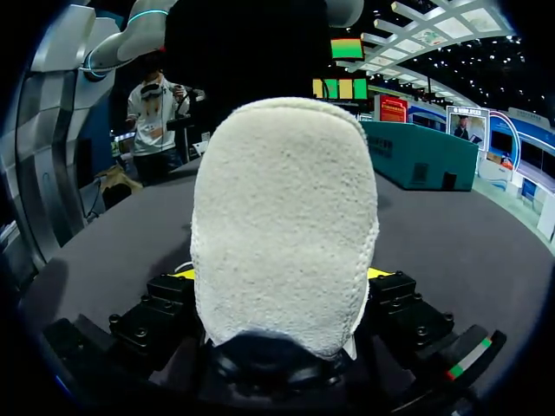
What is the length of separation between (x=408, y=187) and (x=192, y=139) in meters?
2.17

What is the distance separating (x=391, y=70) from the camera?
497.1cm

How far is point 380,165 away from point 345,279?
1.559 ft

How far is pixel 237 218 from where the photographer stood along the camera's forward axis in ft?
0.18

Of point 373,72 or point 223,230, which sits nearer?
point 223,230

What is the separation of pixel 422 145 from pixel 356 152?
14.42 inches

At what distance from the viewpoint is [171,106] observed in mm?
1082

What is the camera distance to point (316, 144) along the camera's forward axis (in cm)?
5.3

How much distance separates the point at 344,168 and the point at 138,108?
4.765 feet

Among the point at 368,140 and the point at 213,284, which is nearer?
the point at 213,284

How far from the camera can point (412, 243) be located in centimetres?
17.1

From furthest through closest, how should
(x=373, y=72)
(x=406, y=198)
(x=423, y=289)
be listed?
(x=373, y=72) → (x=406, y=198) → (x=423, y=289)

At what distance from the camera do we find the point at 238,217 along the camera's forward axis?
5.4 cm

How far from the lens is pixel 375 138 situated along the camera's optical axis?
44.9 centimetres

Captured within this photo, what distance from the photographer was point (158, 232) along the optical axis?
200 millimetres

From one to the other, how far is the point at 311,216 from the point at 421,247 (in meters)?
0.20

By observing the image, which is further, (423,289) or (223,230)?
(423,289)

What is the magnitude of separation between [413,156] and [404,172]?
44 millimetres

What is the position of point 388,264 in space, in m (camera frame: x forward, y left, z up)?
(0.147, -0.102, -0.063)

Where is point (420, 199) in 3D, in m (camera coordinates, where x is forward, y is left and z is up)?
(0.284, -0.270, -0.001)

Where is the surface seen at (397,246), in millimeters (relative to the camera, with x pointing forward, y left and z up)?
(170, -129, -53)

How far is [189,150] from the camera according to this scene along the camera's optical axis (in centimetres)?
186.1

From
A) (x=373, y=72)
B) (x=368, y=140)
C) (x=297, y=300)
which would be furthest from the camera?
(x=373, y=72)
